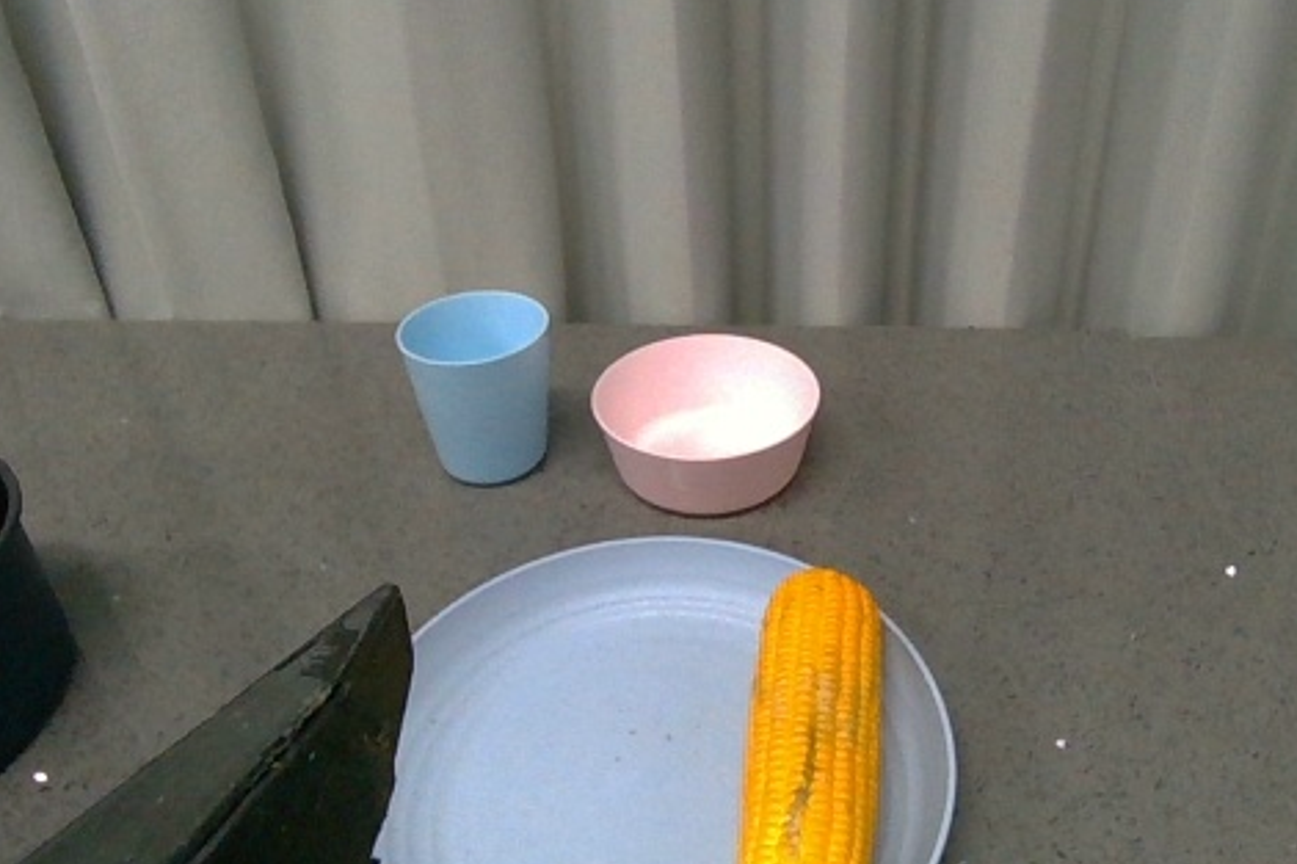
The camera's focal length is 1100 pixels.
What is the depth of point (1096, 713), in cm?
45.0
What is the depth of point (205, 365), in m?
0.71
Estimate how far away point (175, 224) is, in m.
0.71
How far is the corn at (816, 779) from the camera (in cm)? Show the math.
True size ≈ 4.6 cm
Opposite edges: (746, 775), (879, 783)
Apparent size = √((879 − 746)² + (783 − 775)²) = 133 px
Depth = focal length × true size ÷ apparent size = 1100 × 4.6 ÷ 133 = 38.0 cm
